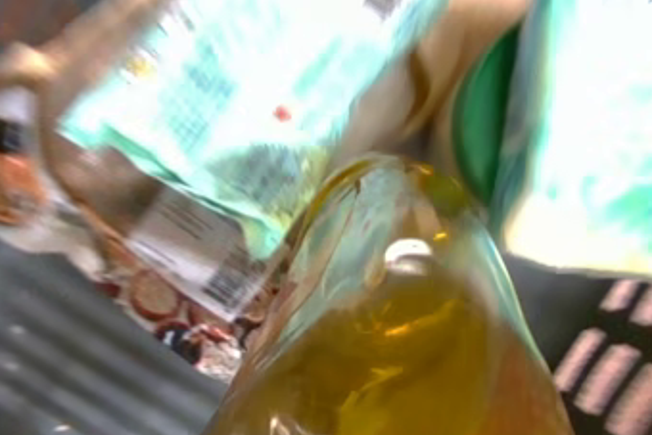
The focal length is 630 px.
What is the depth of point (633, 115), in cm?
14.3
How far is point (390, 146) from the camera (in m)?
0.247
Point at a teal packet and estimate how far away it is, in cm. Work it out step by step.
Location: (223, 100)
Endpoints: (169, 2), (346, 125)
Apparent size = sqrt((346 - 169)**2 + (125 - 2)**2) = 216 px
Physical size ~ 6.7 cm
Depth = focal length * physical size / apparent size = 630 * 6.7 / 216 = 19.5 cm
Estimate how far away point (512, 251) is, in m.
0.150
